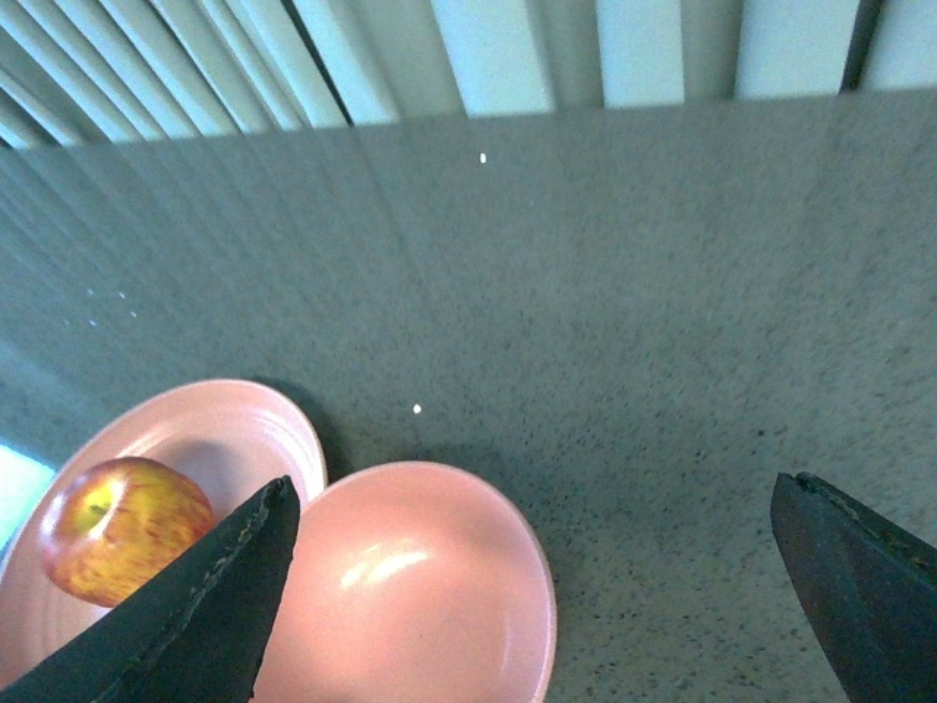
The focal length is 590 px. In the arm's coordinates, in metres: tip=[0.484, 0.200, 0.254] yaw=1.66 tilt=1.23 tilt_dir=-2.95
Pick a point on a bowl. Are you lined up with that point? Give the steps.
Bowl: at (409, 586)
Going straight down, the gripper lands at: (611, 689)
Gap right in the picture: about -0.090 m
Gap up in the picture: about 0.048 m
Picture right, in the arm's axes = (cos(yaw), sin(yaw)) = (cos(1.66), sin(1.66)) = (-0.089, 0.996)
Picture up, in the arm's axes = (-sin(yaw), cos(yaw)) = (-0.996, -0.089)
Move = gap right * picture right + gap up * picture up = -0.090 * (-0.089, 0.996) + 0.048 * (-0.996, -0.089) = (-0.040, -0.094) m
Target = tip + move = (0.484, 0.200) + (-0.040, -0.094) = (0.444, 0.106) m
Distance to move = sqrt((-0.040)^2 + (-0.094)^2) = 0.102 m
Lined up (within 0.02 m)? 0.102 >= 0.02, so no
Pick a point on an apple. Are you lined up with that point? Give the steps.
Apple: at (119, 527)
Going straight down, the gripper lands at: (611, 689)
Gap right in the picture: about -0.210 m
Gap up in the picture: about 0.062 m
Picture right, in the arm's axes = (cos(yaw), sin(yaw)) = (cos(1.66), sin(1.66)) = (-0.089, 0.996)
Picture up, in the arm's axes = (-sin(yaw), cos(yaw)) = (-0.996, -0.089)
Move = gap right * picture right + gap up * picture up = -0.210 * (-0.089, 0.996) + 0.062 * (-0.996, -0.089) = (-0.043, -0.215) m
Target = tip + move = (0.484, 0.200) + (-0.043, -0.215) = (0.441, -0.015) m
Distance to move = sqrt((-0.043)^2 + (-0.215)^2) = 0.219 m
Lined up (within 0.02 m)? 0.219 >= 0.02, so no
